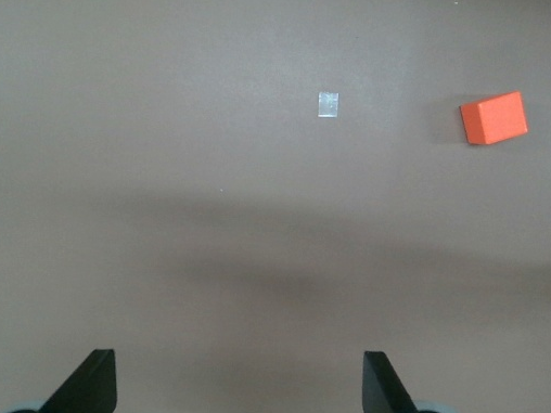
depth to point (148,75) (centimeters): 50.9
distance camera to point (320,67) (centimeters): 50.8
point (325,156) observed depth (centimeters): 52.9
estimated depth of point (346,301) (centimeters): 56.4
